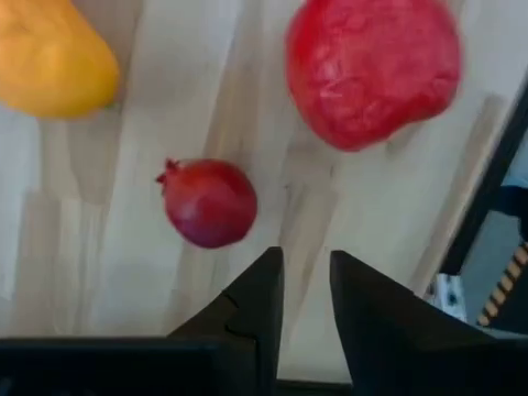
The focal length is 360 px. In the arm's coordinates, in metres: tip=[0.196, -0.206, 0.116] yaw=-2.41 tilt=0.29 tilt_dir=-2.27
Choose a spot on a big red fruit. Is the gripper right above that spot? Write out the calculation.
Big red fruit: pixel (375, 62)
Spot straight below the gripper: (252, 193)
Error right in the picture ≈ 0.041 m
Error up in the picture ≈ 0.060 m
Picture right, in the arm's axes = (cos(yaw), sin(yaw)) = (cos(-2.41), sin(-2.41)) = (-0.744, -0.668)
Picture up, in the arm's axes = (-sin(yaw), cos(yaw)) = (0.668, -0.744)
Move = error right × picture right + error up × picture up = 0.041 × (-0.744, -0.668) + 0.060 × (0.668, -0.744) = (0.010, -0.072) m
Goal = tip + move = (0.196, -0.206) + (0.010, -0.072) = (0.206, -0.278) m
Length of the move = √(0.010² + (-0.072)²) = 0.073 m
Lined up (within 0.02 m)? 0.073 ≥ 0.02, so no
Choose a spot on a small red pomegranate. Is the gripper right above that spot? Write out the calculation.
Small red pomegranate: pixel (209, 194)
Spot straight below the gripper: (252, 193)
Error right in the picture ≈ -0.022 m
Error up in the picture ≈ 0.002 m
Picture right, in the arm's axes = (cos(yaw), sin(yaw)) = (cos(-2.41), sin(-2.41)) = (-0.744, -0.668)
Picture up, in the arm's axes = (-sin(yaw), cos(yaw)) = (0.668, -0.744)
Move = error right × picture right + error up × picture up = -0.022 × (-0.744, -0.668) + 0.002 × (0.668, -0.744) = (0.018, 0.013) m
Goal = tip + move = (0.196, -0.206) + (0.018, 0.013) = (0.214, -0.193) m
Length of the move = √(0.018² + 0.013²) = 0.022 m
Lined up (within 0.02 m)? 0.022 ≥ 0.02, so no
